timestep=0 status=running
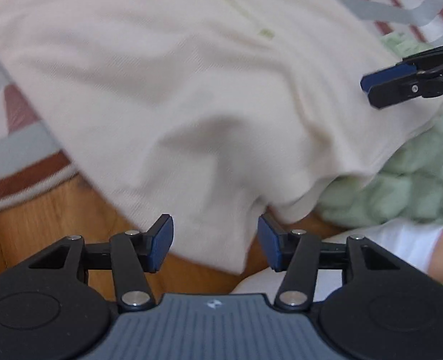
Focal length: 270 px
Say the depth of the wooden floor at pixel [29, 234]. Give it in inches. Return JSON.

{"estimate_in": 7.9}

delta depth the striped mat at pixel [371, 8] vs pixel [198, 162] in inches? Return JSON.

{"estimate_in": 8.7}

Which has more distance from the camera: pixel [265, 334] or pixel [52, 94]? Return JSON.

{"estimate": "pixel [52, 94]"}

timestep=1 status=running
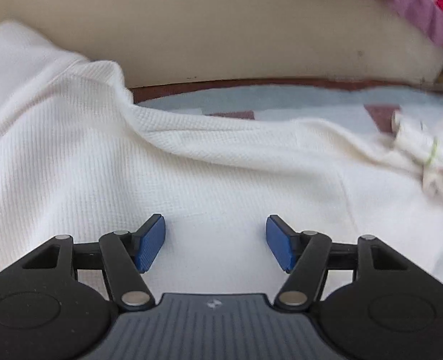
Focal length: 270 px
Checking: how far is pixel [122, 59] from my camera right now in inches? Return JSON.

{"estimate_in": 8.7}

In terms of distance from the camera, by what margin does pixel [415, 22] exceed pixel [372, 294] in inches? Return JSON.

{"estimate_in": 6.4}

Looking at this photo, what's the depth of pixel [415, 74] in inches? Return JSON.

{"estimate_in": 12.5}

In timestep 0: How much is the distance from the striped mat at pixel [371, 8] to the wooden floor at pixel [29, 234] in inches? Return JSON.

{"estimate_in": 29.8}

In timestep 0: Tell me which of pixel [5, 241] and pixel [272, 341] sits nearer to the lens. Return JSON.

{"estimate": "pixel [272, 341]"}

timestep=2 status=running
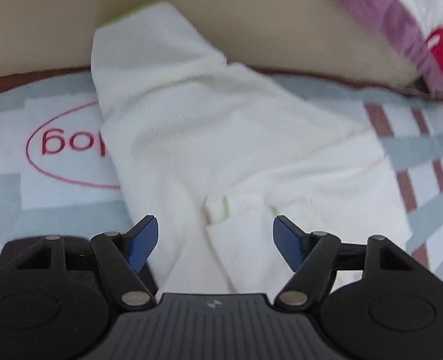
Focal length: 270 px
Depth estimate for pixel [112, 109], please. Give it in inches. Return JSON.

{"estimate_in": 10.5}

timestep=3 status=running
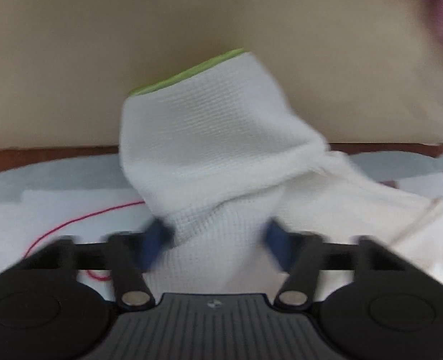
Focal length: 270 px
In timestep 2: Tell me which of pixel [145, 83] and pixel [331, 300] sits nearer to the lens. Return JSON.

{"estimate": "pixel [331, 300]"}

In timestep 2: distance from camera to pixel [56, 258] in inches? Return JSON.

{"estimate_in": 3.0}

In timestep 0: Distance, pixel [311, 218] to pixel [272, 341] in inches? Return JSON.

{"estimate_in": 9.9}

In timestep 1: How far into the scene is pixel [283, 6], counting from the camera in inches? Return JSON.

{"estimate_in": 8.2}

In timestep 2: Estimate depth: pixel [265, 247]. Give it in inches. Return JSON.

{"estimate_in": 10.5}

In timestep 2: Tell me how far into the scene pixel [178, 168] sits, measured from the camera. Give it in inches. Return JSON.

{"estimate_in": 10.7}

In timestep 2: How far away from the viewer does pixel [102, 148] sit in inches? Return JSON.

{"estimate_in": 10.1}

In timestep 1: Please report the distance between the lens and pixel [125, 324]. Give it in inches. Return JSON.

{"estimate_in": 2.0}

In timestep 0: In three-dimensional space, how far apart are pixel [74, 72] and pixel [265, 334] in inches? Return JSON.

{"estimate_in": 11.5}

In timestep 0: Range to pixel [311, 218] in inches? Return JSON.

{"estimate_in": 11.3}

